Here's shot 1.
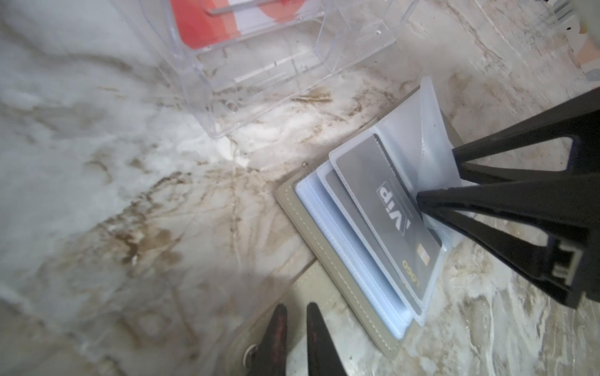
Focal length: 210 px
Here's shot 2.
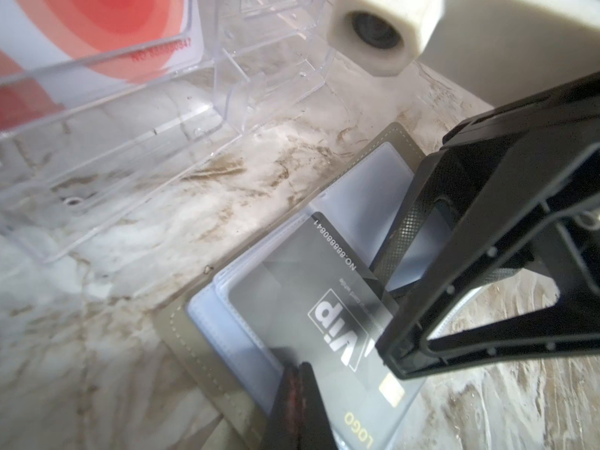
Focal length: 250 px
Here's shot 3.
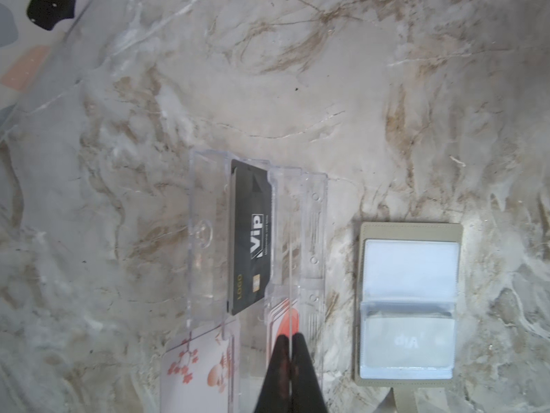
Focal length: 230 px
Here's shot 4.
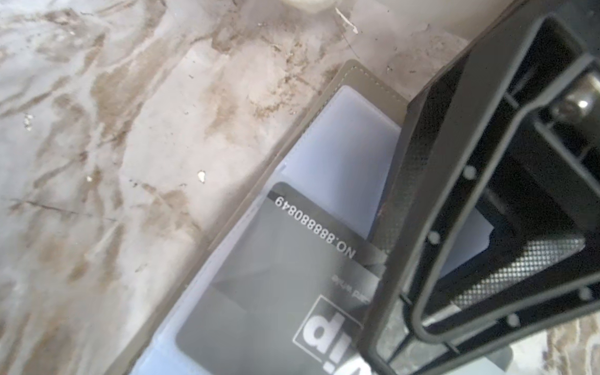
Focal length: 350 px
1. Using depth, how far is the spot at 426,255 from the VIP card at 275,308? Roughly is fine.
about 4 cm
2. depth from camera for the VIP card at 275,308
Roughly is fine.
about 10 cm
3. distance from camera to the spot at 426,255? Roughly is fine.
about 8 cm
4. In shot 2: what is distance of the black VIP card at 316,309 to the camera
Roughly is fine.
about 10 cm
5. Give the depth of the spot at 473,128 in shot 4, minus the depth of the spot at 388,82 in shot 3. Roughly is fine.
-16 cm
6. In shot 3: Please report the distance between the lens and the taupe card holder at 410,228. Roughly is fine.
about 23 cm
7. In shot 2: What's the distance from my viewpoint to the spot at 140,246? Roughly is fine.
about 10 cm
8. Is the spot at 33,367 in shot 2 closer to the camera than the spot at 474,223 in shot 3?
yes
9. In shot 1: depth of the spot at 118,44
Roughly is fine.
about 10 cm
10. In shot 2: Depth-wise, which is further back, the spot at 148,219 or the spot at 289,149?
the spot at 289,149
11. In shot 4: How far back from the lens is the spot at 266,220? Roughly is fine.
about 11 cm
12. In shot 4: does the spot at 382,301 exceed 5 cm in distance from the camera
yes
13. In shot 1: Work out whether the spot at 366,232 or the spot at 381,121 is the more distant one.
the spot at 381,121
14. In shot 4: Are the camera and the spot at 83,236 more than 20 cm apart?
no
